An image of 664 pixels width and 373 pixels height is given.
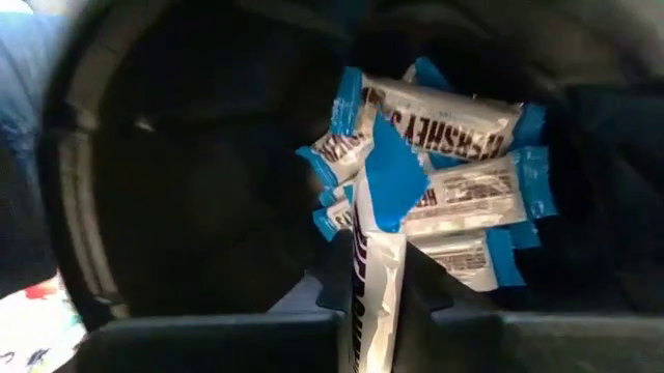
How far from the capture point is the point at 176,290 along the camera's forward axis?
15.8cm

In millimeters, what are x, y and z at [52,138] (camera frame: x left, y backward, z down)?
(83, -97, -14)

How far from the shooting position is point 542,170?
0.472 feet

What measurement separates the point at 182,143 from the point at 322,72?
7.3 centimetres

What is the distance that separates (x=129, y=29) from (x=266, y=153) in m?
0.107

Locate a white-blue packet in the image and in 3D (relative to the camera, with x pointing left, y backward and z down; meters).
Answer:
(372, 269), at (-0.008, -0.074, 0.018)

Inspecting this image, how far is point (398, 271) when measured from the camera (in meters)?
0.073

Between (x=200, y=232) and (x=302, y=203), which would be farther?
(x=302, y=203)

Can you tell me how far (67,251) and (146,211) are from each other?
2.9cm

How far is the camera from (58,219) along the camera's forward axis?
11.1 centimetres

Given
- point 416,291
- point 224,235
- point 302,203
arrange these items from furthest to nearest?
point 302,203
point 224,235
point 416,291

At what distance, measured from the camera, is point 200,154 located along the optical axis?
0.494 ft

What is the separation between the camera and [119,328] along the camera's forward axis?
34 mm

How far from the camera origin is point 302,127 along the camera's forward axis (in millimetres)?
194

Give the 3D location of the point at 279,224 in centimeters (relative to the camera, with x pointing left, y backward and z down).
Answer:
(3.8, -21.9, 2.5)

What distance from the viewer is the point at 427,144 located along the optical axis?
0.160m

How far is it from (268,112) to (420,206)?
0.293 ft

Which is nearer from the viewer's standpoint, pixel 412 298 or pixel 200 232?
pixel 412 298
